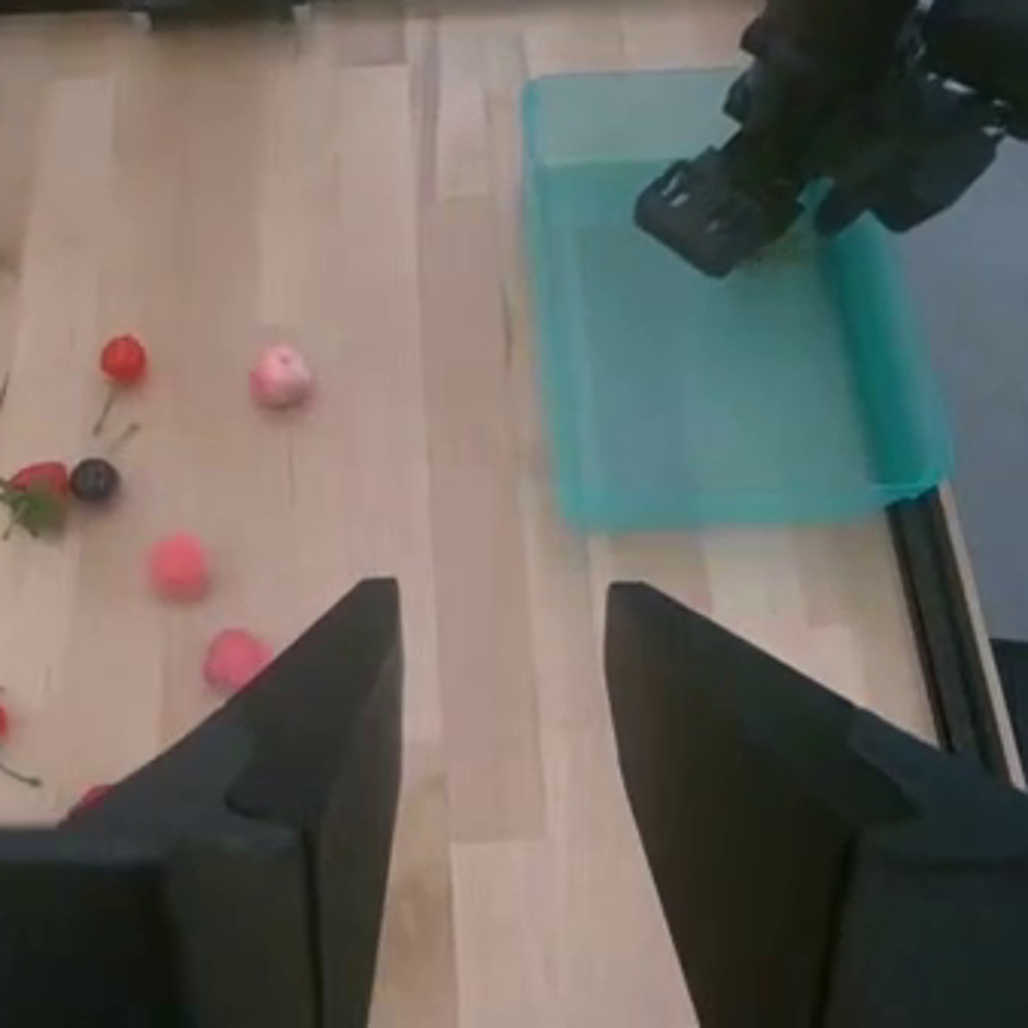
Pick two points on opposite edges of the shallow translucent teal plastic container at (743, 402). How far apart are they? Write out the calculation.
True size ≈ 19.3 cm
Opposite edges: (537, 313), (900, 280)
Apparent size = √((900 − 537)² + (313 − 280)²) = 364 px
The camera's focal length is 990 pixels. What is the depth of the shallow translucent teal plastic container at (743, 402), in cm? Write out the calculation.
Distance from the camera = focal length × true size ÷ apparent size = 990 × 19.3 ÷ 364 = 52.5 cm
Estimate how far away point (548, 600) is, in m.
0.51
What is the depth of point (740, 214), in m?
0.46
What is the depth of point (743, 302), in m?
0.57
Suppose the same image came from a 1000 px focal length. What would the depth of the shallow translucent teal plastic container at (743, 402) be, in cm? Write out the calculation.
Distance from the camera = focal length × true size ÷ apparent size = 1000 × 19.3 ÷ 364 = 53.0 cm
